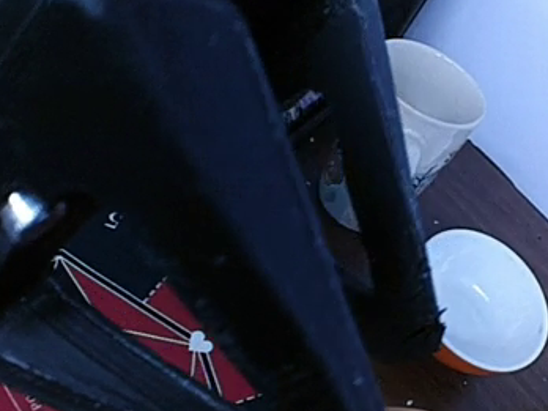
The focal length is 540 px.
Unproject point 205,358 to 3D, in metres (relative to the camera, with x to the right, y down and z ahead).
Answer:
(-0.045, 0.098, 0.334)

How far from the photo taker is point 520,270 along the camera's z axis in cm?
38.8

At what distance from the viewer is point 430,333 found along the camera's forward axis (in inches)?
4.28

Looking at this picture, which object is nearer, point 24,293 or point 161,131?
point 161,131

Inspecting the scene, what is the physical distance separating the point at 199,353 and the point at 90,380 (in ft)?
0.91

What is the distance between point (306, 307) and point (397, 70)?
1.221 ft

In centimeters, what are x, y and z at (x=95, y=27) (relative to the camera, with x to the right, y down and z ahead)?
(-1.3, -1.3, 3.6)

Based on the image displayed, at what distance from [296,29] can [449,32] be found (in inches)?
19.81

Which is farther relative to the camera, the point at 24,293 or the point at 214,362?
the point at 214,362

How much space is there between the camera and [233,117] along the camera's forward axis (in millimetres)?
46

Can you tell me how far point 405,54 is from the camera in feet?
1.27

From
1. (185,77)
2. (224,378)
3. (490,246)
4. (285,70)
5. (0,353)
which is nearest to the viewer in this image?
(185,77)

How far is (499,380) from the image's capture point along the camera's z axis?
1.254 ft

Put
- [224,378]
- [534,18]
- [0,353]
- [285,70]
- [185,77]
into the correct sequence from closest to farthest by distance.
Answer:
[185,77] → [0,353] → [285,70] → [224,378] → [534,18]

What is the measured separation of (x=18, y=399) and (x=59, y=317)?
26.5 centimetres

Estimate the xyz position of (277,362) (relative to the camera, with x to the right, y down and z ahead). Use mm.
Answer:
(0, 17, 56)

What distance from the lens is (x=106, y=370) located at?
0.07 m

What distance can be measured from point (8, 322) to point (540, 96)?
0.54 m

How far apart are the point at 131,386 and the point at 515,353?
0.35 metres

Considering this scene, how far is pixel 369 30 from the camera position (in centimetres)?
9.5

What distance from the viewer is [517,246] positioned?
0.48 meters

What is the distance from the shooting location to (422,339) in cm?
11.0

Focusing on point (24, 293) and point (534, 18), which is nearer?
point (24, 293)
